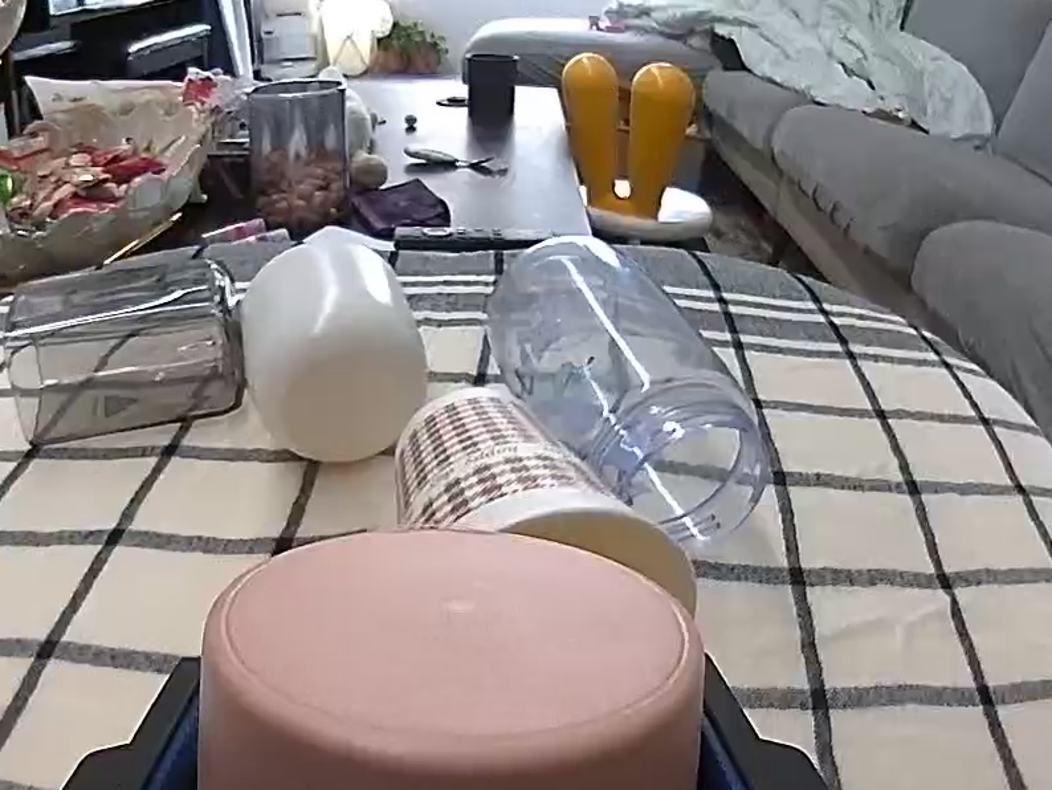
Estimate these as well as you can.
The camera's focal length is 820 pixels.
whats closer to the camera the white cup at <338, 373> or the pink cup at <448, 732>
the pink cup

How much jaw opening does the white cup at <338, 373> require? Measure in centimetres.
~6.3 centimetres

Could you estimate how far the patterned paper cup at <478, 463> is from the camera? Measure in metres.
~0.206 metres

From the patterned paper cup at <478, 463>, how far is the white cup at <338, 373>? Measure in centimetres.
~9.1 centimetres

